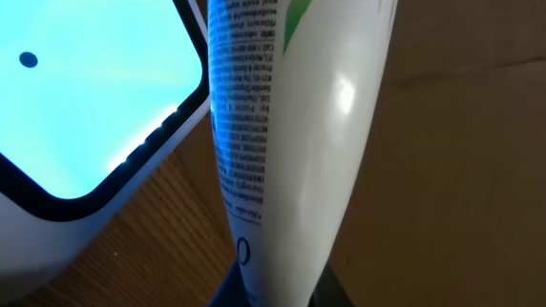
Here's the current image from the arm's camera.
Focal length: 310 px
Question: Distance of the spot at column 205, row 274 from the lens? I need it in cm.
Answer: around 26.8 centimeters

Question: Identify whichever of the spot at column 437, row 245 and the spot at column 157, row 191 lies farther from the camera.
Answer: the spot at column 437, row 245

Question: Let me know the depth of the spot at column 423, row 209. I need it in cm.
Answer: around 26.2 centimeters

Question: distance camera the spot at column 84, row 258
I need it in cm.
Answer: around 16.5 centimeters

